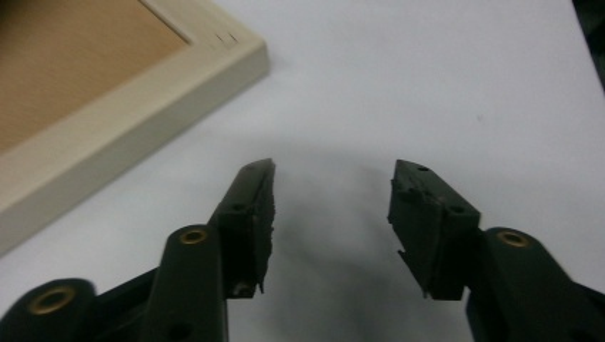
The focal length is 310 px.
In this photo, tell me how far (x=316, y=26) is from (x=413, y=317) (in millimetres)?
156

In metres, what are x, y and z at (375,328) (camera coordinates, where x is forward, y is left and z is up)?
(0.109, -0.026, -0.056)

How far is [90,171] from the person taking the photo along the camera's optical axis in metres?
0.136

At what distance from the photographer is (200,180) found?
13.6 centimetres

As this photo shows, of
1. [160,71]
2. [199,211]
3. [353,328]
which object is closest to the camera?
[353,328]

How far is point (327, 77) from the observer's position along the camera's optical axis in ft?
0.527

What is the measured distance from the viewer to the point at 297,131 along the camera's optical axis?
14.6cm

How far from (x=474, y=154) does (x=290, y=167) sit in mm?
83

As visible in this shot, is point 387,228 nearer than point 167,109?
Yes

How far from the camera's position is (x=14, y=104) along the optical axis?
158 mm

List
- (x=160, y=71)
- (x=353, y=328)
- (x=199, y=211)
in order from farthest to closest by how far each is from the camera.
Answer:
(x=160, y=71), (x=199, y=211), (x=353, y=328)

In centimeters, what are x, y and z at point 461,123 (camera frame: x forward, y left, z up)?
(14.6, -7.6, 2.2)

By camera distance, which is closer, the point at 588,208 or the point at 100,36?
the point at 588,208

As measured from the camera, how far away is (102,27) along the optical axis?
0.609 ft

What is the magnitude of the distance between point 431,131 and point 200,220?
11.1 cm

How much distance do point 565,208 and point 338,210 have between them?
0.305ft

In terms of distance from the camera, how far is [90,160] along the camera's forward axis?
0.135 meters

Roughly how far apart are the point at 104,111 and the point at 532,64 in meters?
0.220

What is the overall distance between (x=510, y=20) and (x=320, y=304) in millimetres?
192

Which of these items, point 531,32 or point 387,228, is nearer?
point 387,228

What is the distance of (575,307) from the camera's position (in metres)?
0.052

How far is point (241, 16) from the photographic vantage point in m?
0.188

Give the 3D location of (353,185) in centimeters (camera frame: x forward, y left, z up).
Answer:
(13.2, -2.2, -0.7)
